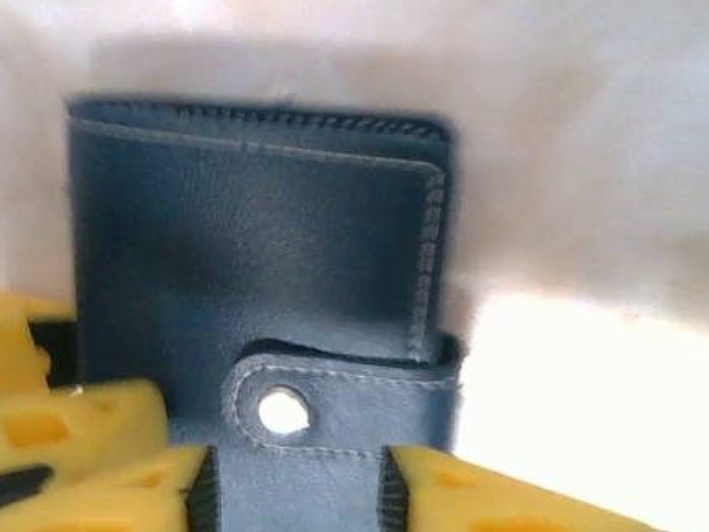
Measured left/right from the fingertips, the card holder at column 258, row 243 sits 0.008 m to the left.
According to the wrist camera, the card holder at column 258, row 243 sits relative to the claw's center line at 0.019 m up.
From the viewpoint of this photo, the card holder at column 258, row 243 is 0.119 m away.
